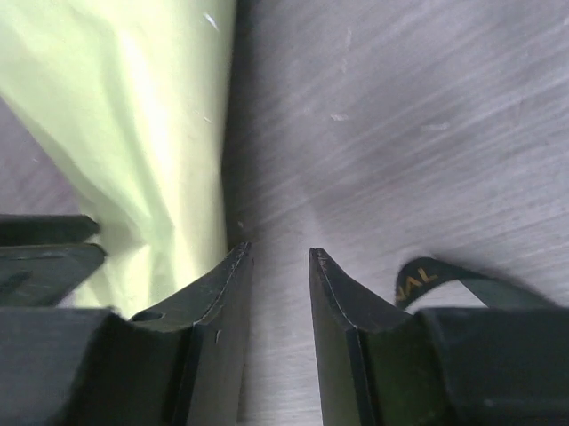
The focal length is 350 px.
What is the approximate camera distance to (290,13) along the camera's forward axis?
0.183 m

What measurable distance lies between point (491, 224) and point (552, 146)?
4.0 centimetres

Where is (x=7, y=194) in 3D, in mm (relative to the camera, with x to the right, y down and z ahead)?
(-314, -20, 389)

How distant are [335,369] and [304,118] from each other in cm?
14.8

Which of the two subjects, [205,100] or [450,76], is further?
[205,100]

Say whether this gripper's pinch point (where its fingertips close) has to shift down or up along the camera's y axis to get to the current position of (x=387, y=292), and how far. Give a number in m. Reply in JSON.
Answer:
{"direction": "down", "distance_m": 0.026}

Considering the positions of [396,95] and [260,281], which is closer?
[396,95]

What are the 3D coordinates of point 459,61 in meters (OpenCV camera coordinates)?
(0.076, -0.066, 0.152)

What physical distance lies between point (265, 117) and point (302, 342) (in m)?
0.145

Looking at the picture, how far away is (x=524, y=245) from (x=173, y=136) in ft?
0.573

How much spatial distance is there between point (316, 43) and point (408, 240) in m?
0.113

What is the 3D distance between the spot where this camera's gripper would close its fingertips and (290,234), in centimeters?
6.5

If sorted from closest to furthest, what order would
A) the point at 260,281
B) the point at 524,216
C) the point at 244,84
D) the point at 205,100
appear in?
the point at 524,216
the point at 205,100
the point at 244,84
the point at 260,281

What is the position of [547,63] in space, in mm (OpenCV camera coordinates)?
(104, -60, 138)

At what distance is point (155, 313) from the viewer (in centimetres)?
7.5

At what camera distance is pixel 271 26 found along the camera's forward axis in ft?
0.622

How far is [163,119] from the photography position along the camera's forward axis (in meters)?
0.175

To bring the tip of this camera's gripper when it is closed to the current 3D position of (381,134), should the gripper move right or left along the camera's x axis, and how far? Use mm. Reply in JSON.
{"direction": "right", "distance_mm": 51}

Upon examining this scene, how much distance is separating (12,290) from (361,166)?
18.9 centimetres

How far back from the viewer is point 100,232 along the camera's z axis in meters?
0.240

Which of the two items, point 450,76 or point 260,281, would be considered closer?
point 450,76

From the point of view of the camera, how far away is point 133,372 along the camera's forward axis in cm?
4.2

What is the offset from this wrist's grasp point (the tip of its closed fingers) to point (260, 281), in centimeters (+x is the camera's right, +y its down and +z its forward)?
(-1.5, 2.9, 8.5)

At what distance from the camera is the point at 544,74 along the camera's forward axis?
0.455ft

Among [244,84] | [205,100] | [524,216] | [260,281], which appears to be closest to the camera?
[524,216]

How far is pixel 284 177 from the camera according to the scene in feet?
0.678

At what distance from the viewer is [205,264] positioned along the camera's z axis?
20.3 cm
